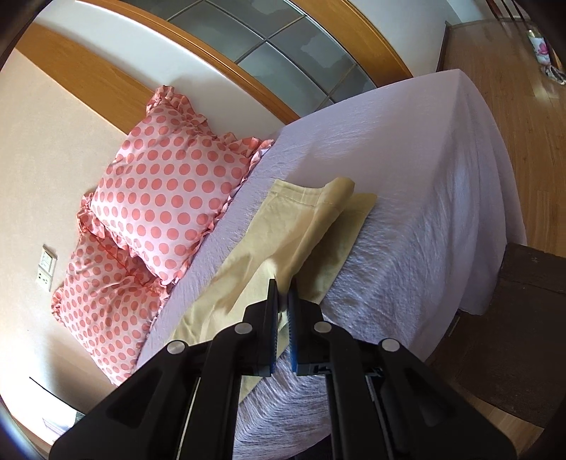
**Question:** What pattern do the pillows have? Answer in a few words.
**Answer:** Red or pink polka dots

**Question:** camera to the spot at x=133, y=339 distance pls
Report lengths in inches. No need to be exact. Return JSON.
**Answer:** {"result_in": 17}

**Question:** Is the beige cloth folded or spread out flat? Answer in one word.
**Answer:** Folded

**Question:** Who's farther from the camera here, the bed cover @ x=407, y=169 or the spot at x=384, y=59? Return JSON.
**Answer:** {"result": "spot at x=384, y=59"}

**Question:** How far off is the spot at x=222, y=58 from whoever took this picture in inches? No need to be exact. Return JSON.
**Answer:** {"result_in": 21}

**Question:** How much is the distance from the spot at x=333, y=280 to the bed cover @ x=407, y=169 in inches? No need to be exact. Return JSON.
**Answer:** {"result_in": 4}

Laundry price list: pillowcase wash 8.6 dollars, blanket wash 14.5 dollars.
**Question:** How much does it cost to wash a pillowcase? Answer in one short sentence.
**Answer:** Washing a pillowcase costs 8.6 dollars.

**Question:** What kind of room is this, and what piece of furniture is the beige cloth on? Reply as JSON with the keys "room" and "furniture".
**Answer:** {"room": "bedroom", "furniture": "bed"}

